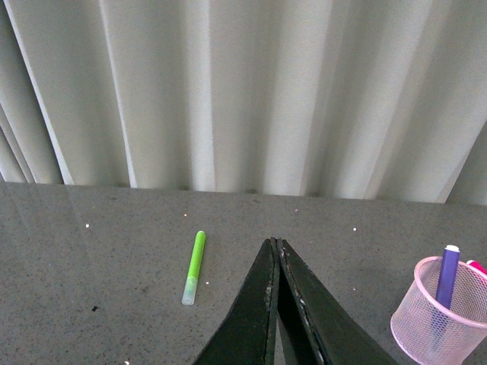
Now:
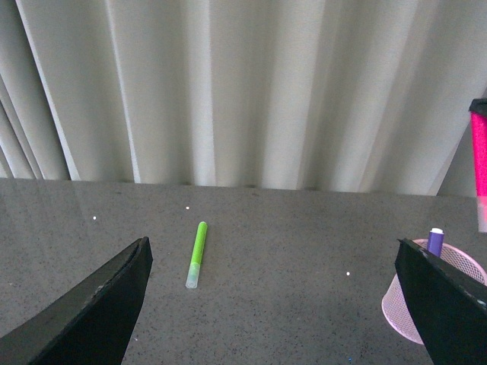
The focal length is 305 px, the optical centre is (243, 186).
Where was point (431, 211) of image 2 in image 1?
[440, 219]
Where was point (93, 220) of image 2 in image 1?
[85, 228]
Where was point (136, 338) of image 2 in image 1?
[127, 362]
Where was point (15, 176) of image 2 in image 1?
[6, 180]
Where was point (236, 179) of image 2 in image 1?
[236, 184]
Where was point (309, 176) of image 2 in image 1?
[312, 182]
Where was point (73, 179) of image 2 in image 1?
[66, 183]
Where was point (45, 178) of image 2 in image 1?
[37, 182]
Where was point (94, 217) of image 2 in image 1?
[87, 225]
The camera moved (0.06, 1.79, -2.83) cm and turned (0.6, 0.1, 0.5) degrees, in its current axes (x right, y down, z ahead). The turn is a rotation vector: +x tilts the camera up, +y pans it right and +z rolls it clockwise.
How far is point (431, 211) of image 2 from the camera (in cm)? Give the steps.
Same point in image 1: (440, 219)
Lens distortion: small
With the camera's turn undone = (440, 219) rotated by (-0.6, -0.1, -0.5) degrees = (440, 220)
Shift in x = 440 − 431 = 9 px, too small to triangulate
Estimated depth ≈ 62.0 cm
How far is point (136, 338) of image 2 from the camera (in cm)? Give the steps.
Same point in image 1: (127, 362)
Lens distortion: small
With the camera's turn undone = (127, 362) rotated by (-0.6, -0.1, -0.5) degrees = (127, 367)
Shift in y = 367 − 338 = 29 px
Pixels from centre = 367 − 186 = 181 px
Depth = (focal length × move down − pixels from centre × move ahead) / shift = (305 × 1.79 − 181 × (-2.83)) / 29 = (545.95 − (-512.23)) / 29 = 1058.18 / 29 = 36.5 cm
